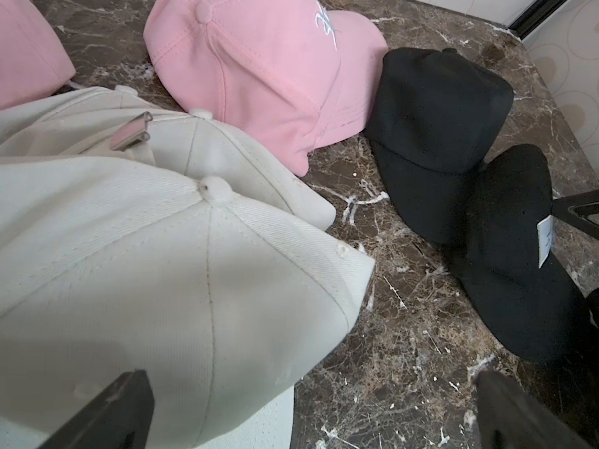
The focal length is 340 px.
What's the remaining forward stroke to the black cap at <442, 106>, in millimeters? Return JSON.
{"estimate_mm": 283}
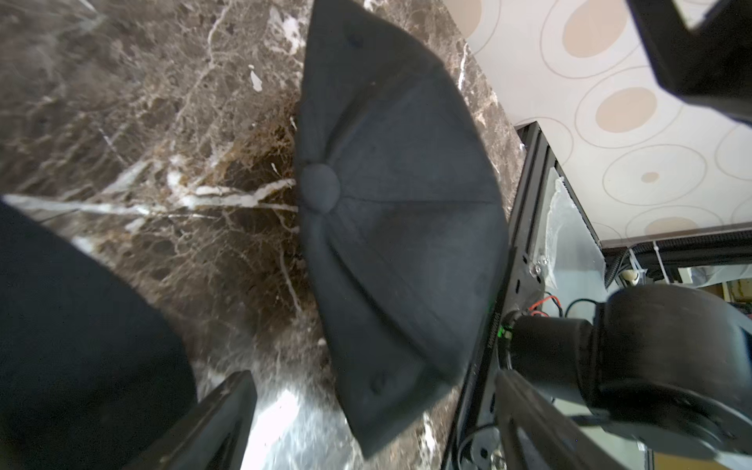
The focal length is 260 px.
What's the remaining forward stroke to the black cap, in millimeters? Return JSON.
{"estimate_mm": 31}
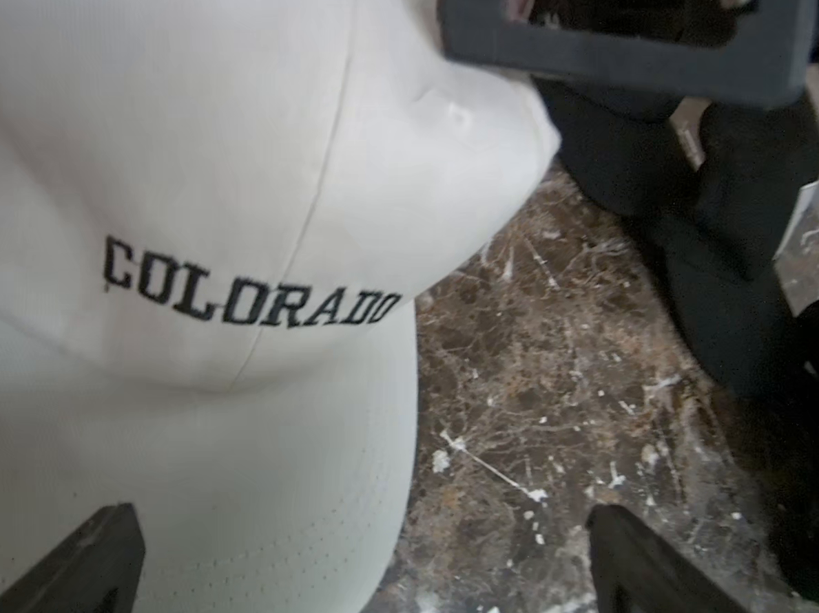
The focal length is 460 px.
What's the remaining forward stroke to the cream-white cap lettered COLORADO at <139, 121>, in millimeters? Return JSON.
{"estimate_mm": 41}
